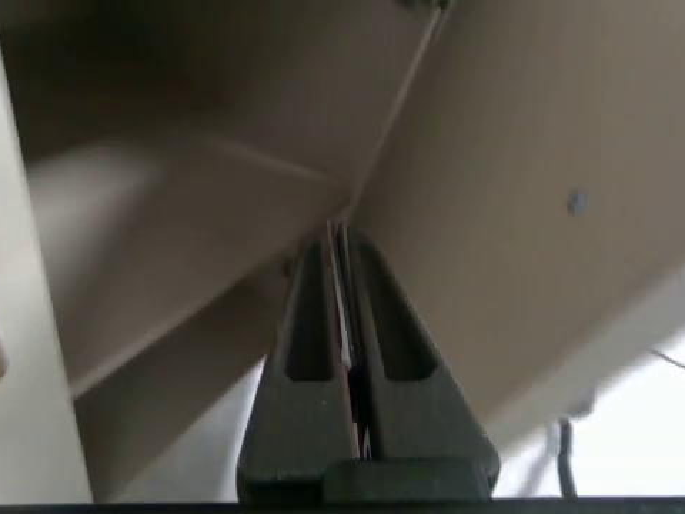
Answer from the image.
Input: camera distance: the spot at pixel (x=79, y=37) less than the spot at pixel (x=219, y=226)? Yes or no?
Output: No.
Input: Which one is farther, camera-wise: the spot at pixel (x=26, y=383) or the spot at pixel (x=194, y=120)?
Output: The spot at pixel (x=194, y=120) is further.
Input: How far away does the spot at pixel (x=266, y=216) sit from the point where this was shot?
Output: Looks like 481mm.
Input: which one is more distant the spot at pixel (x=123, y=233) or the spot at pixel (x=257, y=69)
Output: the spot at pixel (x=257, y=69)
